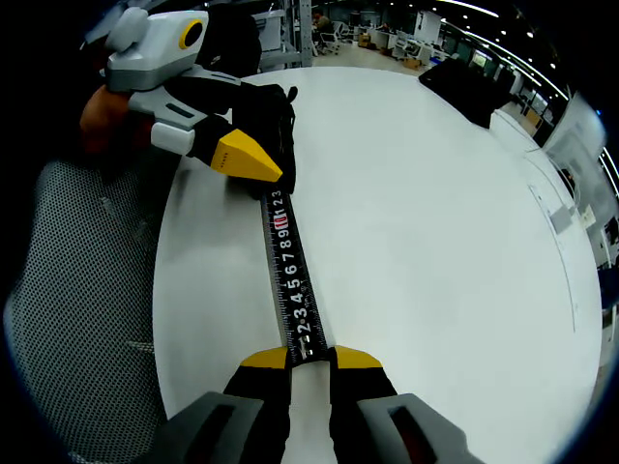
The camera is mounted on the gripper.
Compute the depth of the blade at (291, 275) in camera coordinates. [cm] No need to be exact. 13 centimetres.
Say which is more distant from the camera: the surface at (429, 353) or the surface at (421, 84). The surface at (421, 84).
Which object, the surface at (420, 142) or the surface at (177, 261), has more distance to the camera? The surface at (420, 142).
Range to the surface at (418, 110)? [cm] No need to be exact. 27 centimetres.
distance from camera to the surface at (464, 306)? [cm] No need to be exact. 13 centimetres.
